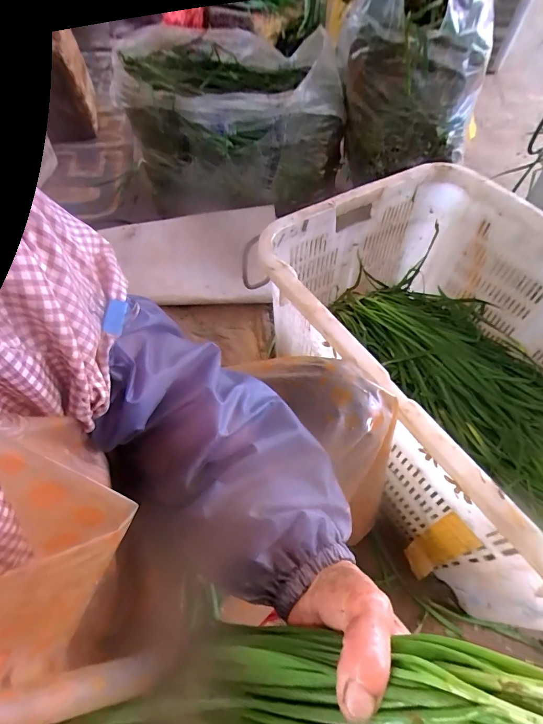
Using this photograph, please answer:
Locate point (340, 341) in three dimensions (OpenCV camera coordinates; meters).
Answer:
(0.088, -0.026, 0.473)

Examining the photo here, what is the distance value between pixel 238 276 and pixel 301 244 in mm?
286

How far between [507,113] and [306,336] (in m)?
1.580

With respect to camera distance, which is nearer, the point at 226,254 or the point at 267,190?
the point at 226,254

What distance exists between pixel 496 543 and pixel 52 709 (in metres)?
0.433

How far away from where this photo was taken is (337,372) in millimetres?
353

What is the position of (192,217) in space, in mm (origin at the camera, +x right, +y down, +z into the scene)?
(-200, -368, 952)

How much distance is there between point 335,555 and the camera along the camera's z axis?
255 millimetres

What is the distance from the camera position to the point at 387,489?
0.601 m

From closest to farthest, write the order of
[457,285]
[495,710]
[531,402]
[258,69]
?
[495,710] → [531,402] → [457,285] → [258,69]

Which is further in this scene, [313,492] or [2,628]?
[313,492]

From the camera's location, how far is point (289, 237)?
613 mm

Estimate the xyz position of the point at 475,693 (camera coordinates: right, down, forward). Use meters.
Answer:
(0.088, 0.143, 0.161)

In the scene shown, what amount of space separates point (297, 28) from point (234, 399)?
1.472 m

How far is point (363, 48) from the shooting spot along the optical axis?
75.6 centimetres

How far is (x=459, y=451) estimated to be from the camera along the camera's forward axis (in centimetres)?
39.3

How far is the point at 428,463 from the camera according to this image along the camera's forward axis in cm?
46.2

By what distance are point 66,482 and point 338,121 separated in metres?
1.012

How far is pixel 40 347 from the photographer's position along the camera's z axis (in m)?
0.195

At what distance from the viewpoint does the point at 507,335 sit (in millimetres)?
772

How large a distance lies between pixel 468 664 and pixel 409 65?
0.931 m

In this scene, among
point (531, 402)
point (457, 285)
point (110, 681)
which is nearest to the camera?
point (110, 681)

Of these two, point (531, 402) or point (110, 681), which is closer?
point (110, 681)
